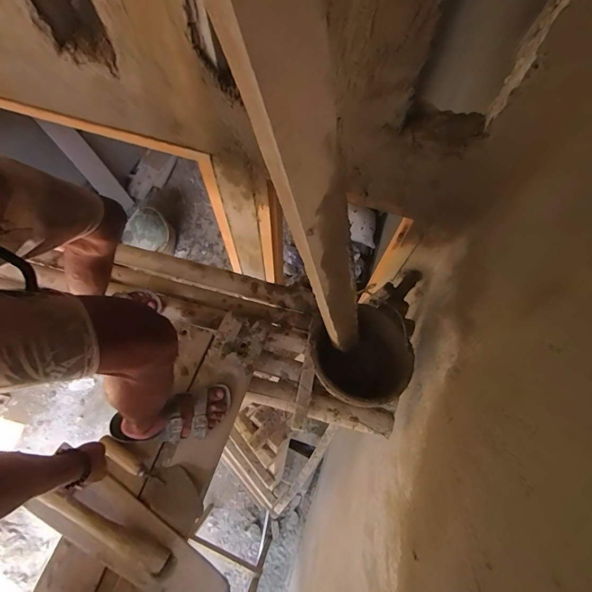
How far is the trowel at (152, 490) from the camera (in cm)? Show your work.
Edge pixels: (104, 436), (197, 521)
Physical span ≈ 27.5 cm
Span in the image = √((197 - 104)² + (521 - 436)²) = 126 px
Focal length ≈ 360 px
Depth = focal length × physical span / span in the image = 360 × 27.5 / 126 = 78.6 cm
